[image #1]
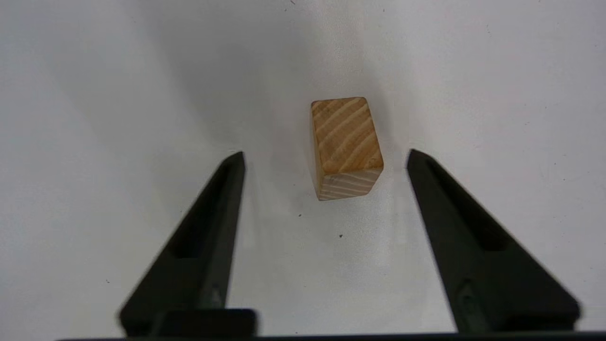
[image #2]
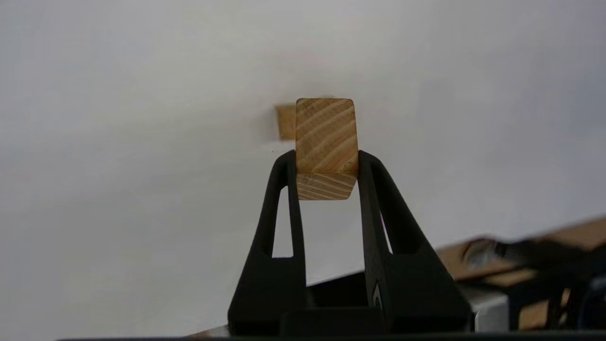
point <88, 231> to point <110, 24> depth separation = 0.052 m
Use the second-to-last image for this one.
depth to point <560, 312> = 0.067 m
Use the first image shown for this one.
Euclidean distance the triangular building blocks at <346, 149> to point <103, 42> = 0.106 m
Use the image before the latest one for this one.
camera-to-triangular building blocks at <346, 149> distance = 0.127 m
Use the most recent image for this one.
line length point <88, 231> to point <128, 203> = 0.053 m
